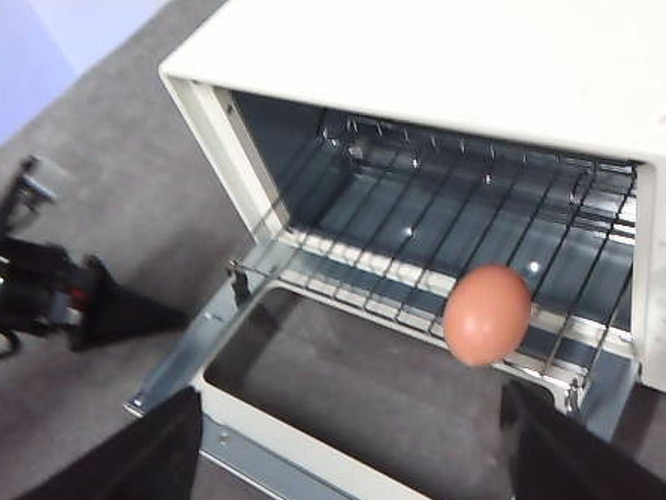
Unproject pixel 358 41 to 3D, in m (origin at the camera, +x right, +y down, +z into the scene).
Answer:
(0.014, -0.117, 0.375)

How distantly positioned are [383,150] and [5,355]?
0.362 meters

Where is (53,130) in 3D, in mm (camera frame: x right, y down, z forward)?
(-334, -142, 816)

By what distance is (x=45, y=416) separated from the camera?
0.525 meters

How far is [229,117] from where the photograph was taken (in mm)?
440

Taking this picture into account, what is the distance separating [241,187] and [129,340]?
170 mm

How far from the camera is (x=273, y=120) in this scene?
19.10 inches

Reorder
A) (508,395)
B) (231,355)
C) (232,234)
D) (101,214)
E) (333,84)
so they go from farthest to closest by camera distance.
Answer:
(101,214) → (232,234) → (231,355) → (333,84) → (508,395)

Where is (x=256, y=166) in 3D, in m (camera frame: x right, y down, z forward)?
(-0.053, -0.058, 0.469)

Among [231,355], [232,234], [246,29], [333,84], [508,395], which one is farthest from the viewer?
[232,234]

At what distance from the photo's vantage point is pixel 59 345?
57.2cm

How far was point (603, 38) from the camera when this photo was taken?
314 mm

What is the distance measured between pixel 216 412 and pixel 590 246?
0.951ft

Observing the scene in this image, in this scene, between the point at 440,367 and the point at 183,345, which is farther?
the point at 183,345

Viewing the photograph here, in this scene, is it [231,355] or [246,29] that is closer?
[246,29]

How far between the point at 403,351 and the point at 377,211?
0.133m

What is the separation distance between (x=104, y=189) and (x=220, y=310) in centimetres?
24.4

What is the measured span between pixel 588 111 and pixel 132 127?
597mm

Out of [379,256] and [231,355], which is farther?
[231,355]

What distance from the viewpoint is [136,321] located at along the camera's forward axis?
0.543 m

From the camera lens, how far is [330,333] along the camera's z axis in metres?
0.502

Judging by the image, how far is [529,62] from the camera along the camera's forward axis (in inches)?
12.52

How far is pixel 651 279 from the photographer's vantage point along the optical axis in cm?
31.2
